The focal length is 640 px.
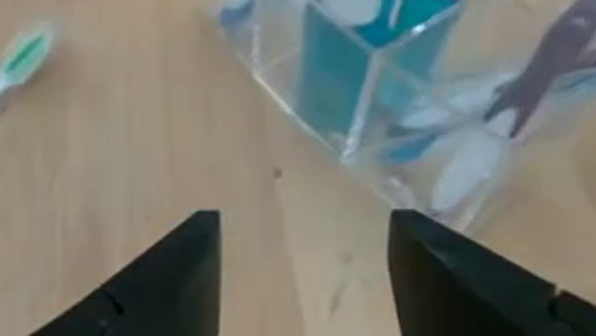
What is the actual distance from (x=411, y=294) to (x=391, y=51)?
0.152 m

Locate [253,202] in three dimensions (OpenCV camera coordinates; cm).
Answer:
(-2.0, 1.5, 27.9)

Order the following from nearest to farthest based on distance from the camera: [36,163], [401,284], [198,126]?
1. [401,284]
2. [36,163]
3. [198,126]

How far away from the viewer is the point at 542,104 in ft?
0.706

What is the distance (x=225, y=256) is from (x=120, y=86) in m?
0.104

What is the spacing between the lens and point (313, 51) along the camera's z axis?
260mm

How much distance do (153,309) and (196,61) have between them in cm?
26.1

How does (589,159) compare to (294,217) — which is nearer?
(294,217)

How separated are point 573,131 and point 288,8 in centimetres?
15.3

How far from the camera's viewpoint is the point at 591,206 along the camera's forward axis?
0.975 ft

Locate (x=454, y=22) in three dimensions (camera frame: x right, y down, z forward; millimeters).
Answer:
(61, -58, 252)

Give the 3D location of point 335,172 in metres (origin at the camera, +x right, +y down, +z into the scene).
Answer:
(0.016, 0.002, 0.292)

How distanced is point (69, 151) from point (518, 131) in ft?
0.623

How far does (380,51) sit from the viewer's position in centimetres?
23.4

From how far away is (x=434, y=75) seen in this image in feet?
0.862

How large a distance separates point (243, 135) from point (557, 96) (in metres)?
0.140

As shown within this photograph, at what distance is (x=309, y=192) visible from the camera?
0.935 feet

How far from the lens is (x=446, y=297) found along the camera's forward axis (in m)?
0.085

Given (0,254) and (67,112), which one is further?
(67,112)

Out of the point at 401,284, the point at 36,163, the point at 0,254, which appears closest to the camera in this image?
the point at 401,284

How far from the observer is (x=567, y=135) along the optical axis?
0.317 meters

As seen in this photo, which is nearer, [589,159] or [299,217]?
[299,217]

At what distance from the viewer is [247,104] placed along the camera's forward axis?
0.307 meters
